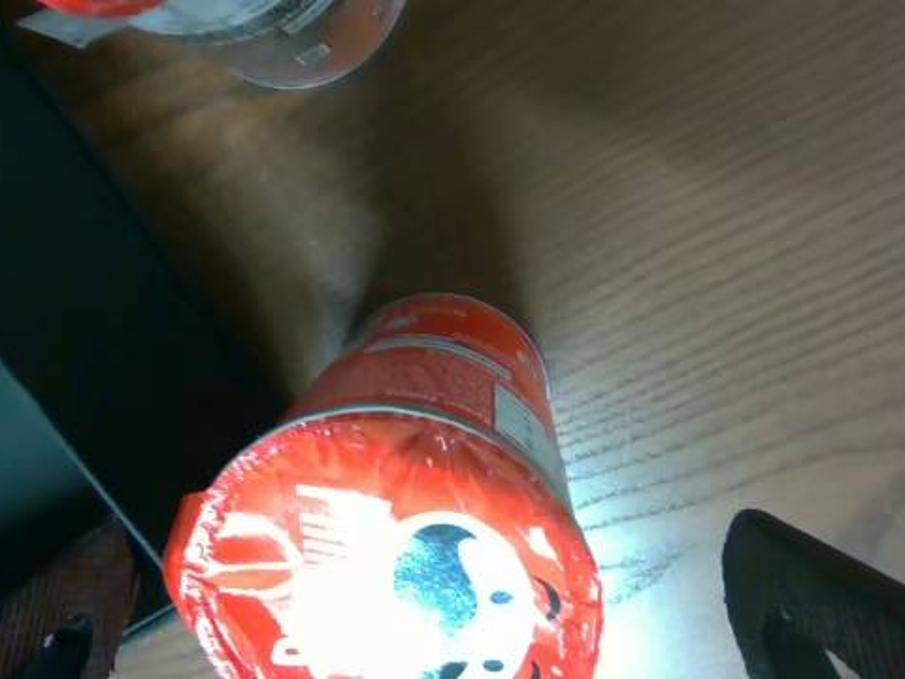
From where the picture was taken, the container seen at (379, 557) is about 99 millimeters away.
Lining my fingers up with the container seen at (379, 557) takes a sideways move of 6 millimeters to the left.
